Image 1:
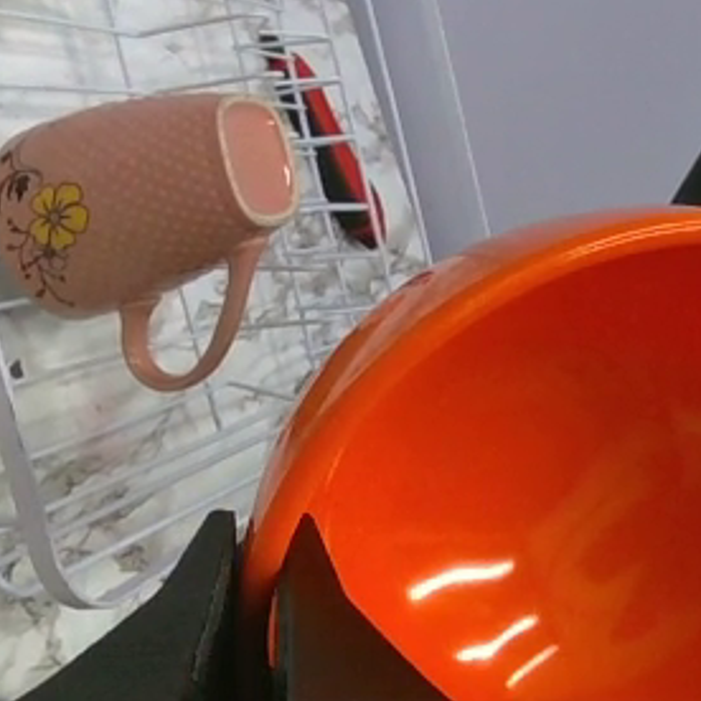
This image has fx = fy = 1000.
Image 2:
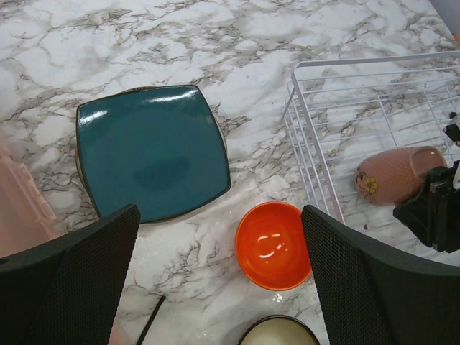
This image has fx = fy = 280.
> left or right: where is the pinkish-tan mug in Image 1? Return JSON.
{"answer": "left"}
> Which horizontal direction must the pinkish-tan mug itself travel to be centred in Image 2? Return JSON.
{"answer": "left"}
